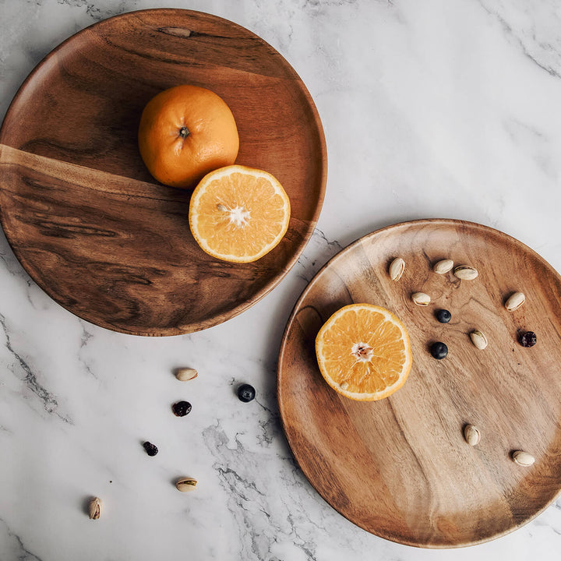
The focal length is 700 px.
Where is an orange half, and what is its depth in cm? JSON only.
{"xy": [238, 213], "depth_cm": 56.5}
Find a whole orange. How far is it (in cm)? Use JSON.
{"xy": [187, 135], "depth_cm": 55.4}
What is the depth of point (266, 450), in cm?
63.5
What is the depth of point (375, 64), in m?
0.646
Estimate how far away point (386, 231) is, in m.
0.616
